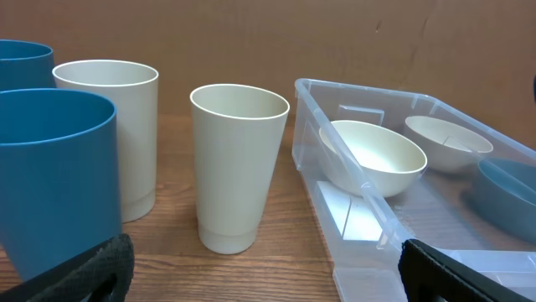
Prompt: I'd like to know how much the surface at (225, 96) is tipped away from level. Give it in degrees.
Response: 74

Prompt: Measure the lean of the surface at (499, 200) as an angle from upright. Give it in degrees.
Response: 5

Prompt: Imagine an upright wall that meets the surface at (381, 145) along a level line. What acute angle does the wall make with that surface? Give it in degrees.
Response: 39

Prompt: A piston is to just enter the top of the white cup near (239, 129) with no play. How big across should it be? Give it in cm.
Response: 8

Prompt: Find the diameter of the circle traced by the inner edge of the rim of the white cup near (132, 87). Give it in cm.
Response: 9

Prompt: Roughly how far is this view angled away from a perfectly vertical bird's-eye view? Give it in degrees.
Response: 62

